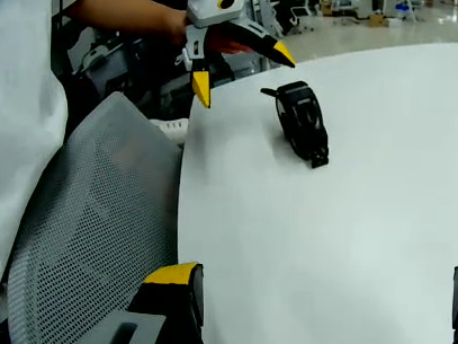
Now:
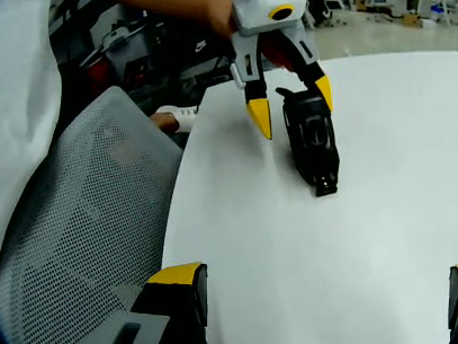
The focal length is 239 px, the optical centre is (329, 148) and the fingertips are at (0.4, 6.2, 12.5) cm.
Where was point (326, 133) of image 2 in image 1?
[316, 113]
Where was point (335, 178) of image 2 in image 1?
[326, 151]
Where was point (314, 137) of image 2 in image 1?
[306, 116]
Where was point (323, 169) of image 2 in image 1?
[315, 145]
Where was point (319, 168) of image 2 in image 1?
[311, 145]
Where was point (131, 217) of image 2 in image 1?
[137, 214]
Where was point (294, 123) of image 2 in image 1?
[287, 107]
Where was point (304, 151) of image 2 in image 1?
[298, 130]
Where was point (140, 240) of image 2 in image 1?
[147, 236]
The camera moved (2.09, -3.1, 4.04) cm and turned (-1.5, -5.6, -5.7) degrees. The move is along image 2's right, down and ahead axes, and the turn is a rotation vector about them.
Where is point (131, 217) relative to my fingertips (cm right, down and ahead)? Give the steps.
Match in image 1: (137, 214)
Lens distortion: too large to triangulate
Depth by eye ~ 20.3 cm
Right of the camera ~ -23.7 cm
Down from the camera ~ 8.2 cm
Offset = (right, down, depth) - fingertips = (-23.7, 8.2, 20.3) - (0.4, 6.2, 12.5) = (-24.1, 2.0, 7.8) cm
Between the fingers? no
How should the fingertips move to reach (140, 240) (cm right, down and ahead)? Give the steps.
Match in image 1: (147, 236)
Lens distortion: too large to triangulate
Depth by eye ~ 20.2 cm
Right of the camera ~ -22.6 cm
Down from the camera ~ 11.0 cm
Offset = (right, down, depth) - fingertips = (-22.6, 11.0, 20.2) - (0.4, 6.2, 12.5) = (-23.0, 4.8, 7.7) cm
Between the fingers? no
